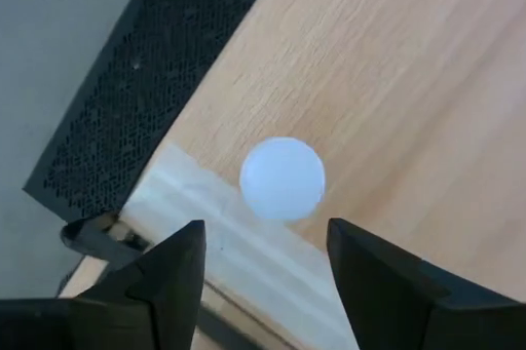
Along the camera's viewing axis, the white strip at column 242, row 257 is 17.1 centimeters out.
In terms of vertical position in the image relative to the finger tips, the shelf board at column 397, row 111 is further up.
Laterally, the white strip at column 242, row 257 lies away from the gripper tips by 0.6 centimeters left.
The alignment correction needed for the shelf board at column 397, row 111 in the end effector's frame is 6.5 centimeters right and 3.1 centimeters up.
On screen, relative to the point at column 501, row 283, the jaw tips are higher.
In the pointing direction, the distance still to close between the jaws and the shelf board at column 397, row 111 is 5.9 centimeters.
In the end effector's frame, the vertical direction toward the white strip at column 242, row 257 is down.
